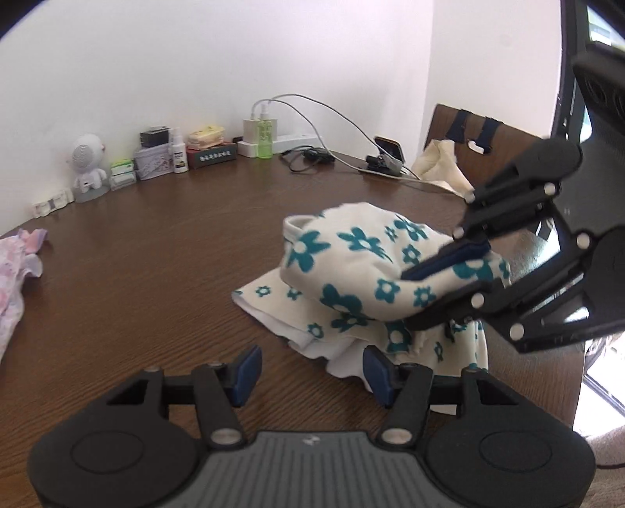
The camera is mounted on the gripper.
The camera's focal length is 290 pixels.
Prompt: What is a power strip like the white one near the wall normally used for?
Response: It is used to supply electricity to several plugged-in devices at once.

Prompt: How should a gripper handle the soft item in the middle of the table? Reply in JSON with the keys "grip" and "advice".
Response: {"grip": "gentle pinch on a fold or edge", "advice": "lift slowly so the fabric does not snag or slip"}

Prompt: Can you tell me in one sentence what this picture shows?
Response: Black robotic grippers are at a brown table, with one on the right reaching into a crumpled flower-patterned cloth and small items and cables along the wall behind.

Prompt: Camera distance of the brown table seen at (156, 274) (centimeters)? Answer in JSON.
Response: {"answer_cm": 25.6}

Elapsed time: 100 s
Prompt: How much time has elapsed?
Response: 100 seconds

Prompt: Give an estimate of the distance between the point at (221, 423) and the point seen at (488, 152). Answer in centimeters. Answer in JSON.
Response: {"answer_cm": 97.4}

